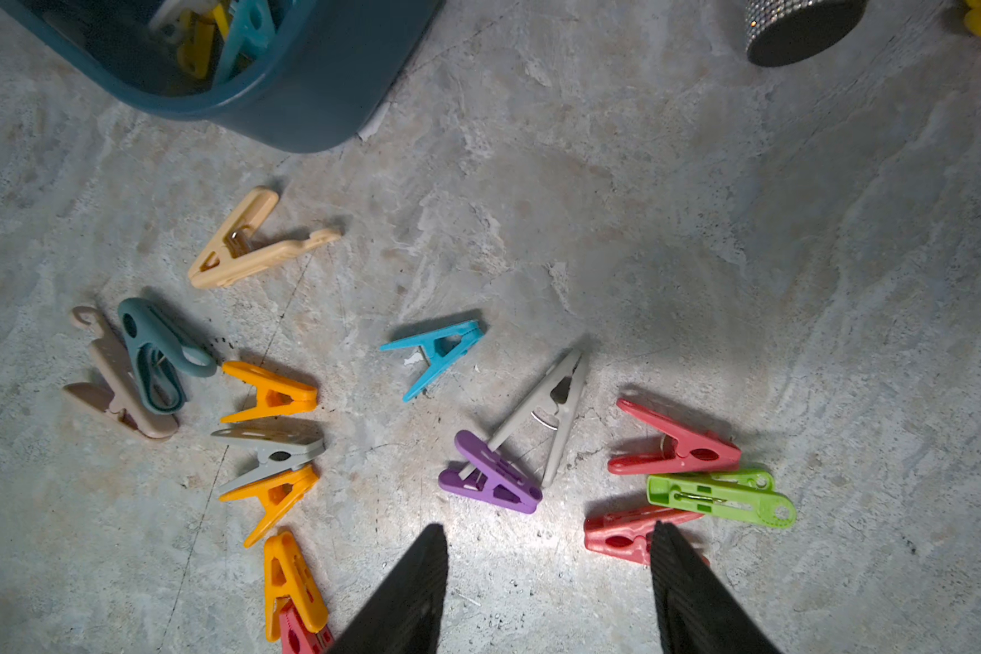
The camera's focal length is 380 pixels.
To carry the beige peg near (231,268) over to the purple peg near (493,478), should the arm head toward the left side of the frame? no
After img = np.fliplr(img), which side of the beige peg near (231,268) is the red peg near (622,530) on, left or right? left
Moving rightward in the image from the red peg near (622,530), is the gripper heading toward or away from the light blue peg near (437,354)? away from
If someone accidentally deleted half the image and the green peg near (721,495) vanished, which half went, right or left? right
